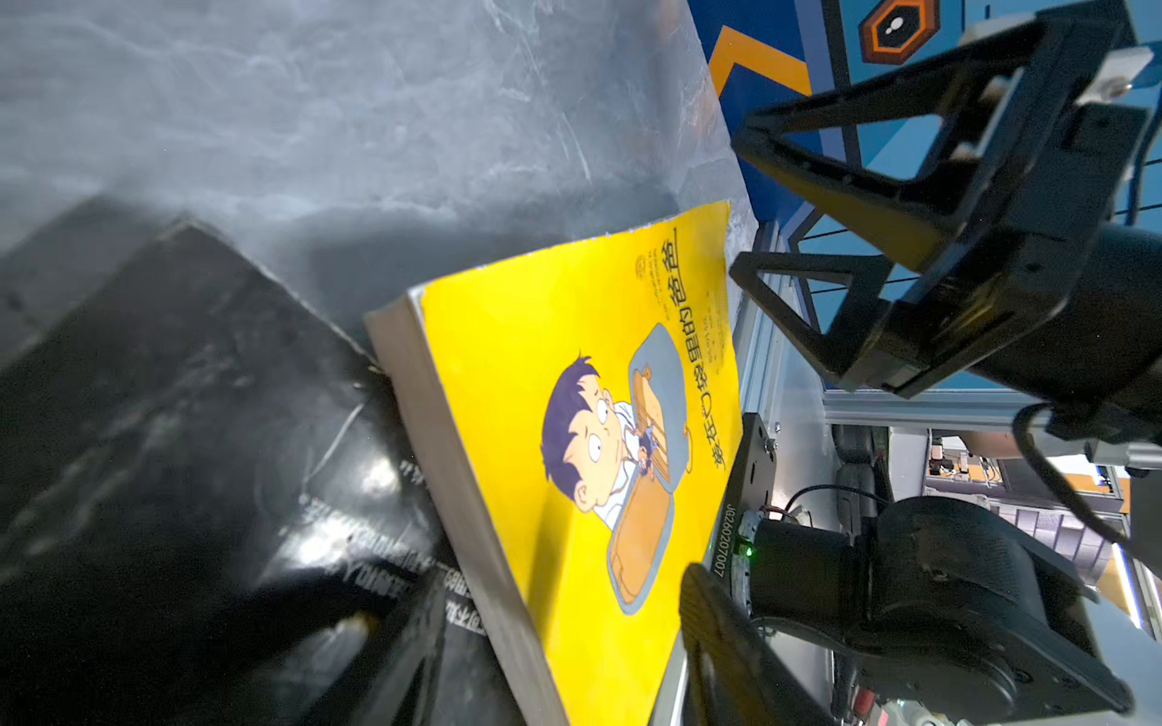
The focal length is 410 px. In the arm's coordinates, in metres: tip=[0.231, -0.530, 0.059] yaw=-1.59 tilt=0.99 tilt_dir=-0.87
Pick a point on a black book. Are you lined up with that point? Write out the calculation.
Black book: at (207, 462)
Going straight down, the gripper lands at: (543, 584)
Gap right in the image: about -0.062 m
Gap up in the image: about 0.031 m
Image right, in the arm's axes = (cos(yaw), sin(yaw)) = (cos(-1.59), sin(-1.59)) = (-0.019, -1.000)
Image up, in the arm's axes = (-sin(yaw), cos(yaw)) = (1.000, -0.019)
Move = gap right * image right + gap up * image up = -0.062 * (-0.019, -1.000) + 0.031 * (1.000, -0.019) = (0.032, 0.061) m
Goal = tip + move = (0.231, -0.530) + (0.032, 0.061) = (0.263, -0.469) m
Length of the move = sqrt(0.032^2 + 0.061^2) = 0.069 m
Lined up (within 0.02 m)? 0.069 >= 0.02, so no
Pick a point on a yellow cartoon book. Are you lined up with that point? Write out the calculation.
Yellow cartoon book: at (558, 359)
Going straight down, the gripper lands at: (543, 584)
Gap right in the image: about 0.005 m
Gap up in the image: about 0.051 m
Image right, in the arm's axes = (cos(yaw), sin(yaw)) = (cos(-1.59), sin(-1.59)) = (-0.019, -1.000)
Image up, in the arm's axes = (-sin(yaw), cos(yaw)) = (1.000, -0.019)
Move = gap right * image right + gap up * image up = 0.005 * (-0.019, -1.000) + 0.051 * (1.000, -0.019) = (0.051, -0.006) m
Goal = tip + move = (0.231, -0.530) + (0.051, -0.006) = (0.282, -0.536) m
Length of the move = sqrt(0.051^2 + (-0.006)^2) = 0.051 m
Lined up (within 0.02 m)? 0.051 >= 0.02, so no
